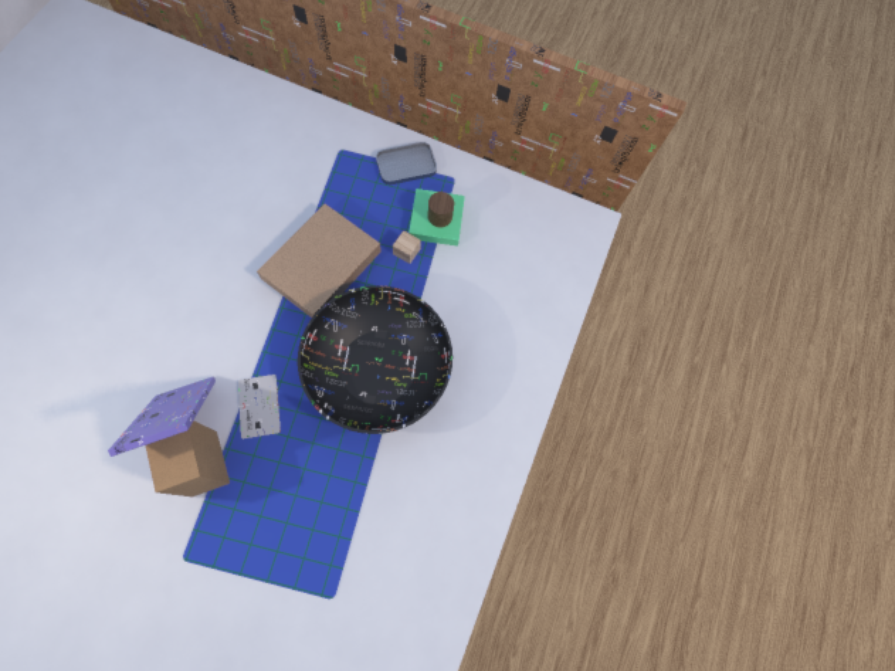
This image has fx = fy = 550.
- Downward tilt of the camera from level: 71°
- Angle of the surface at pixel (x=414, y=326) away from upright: 52°
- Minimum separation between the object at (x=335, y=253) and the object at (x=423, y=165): 103mm
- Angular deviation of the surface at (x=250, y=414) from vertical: 90°
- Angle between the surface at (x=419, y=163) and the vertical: 90°
